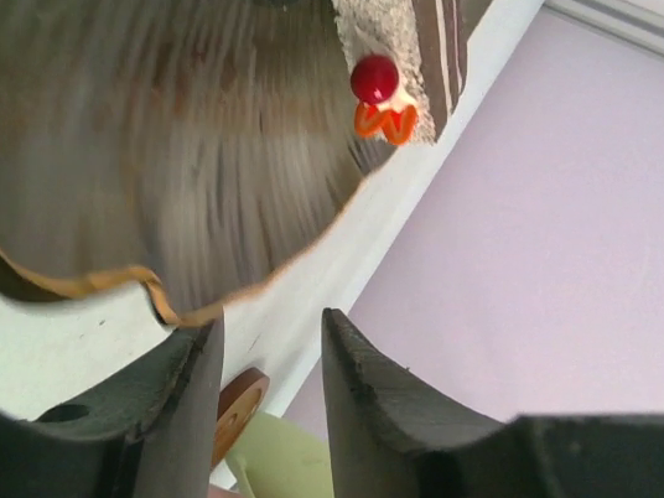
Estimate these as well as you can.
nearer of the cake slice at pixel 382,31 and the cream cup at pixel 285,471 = the cake slice
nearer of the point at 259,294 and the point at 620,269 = the point at 259,294
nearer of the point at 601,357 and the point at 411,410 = the point at 411,410
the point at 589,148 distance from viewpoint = 64.9 centimeters
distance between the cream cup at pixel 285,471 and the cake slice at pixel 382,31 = 41.4 centimeters
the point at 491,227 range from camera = 67.4 centimeters
